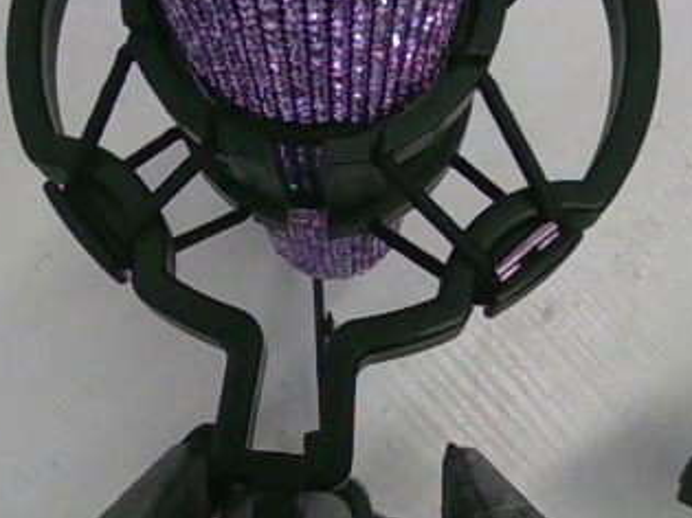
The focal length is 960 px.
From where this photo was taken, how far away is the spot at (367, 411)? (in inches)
12.3 in, roughly.
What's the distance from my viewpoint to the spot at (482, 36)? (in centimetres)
12.7 cm.
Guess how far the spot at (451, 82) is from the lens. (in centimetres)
Its depth is about 12.7 cm.
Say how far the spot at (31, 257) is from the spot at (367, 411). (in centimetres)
approx 12.7 cm
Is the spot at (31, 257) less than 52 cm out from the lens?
yes
